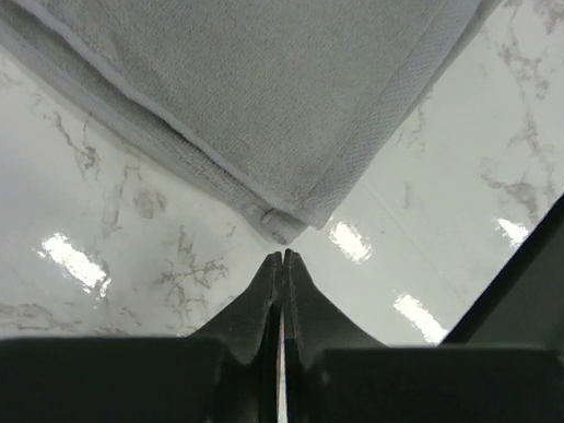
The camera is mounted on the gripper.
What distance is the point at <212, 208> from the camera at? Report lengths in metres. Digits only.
0.192
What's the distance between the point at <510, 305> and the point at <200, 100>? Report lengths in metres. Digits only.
0.211
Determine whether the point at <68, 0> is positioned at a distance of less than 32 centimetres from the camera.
yes
